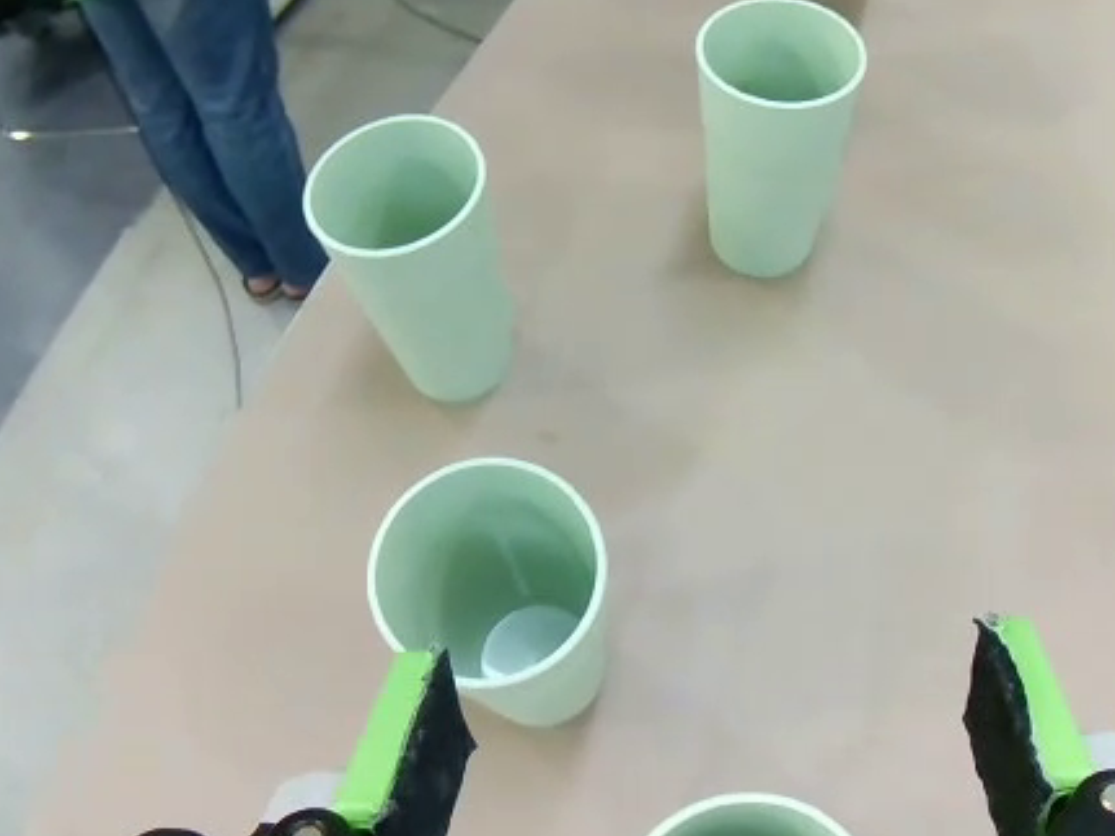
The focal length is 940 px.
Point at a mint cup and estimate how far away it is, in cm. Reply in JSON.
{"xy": [779, 63], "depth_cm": 51.7}
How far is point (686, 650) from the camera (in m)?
0.477
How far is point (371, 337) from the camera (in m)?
0.583
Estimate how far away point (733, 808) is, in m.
0.288
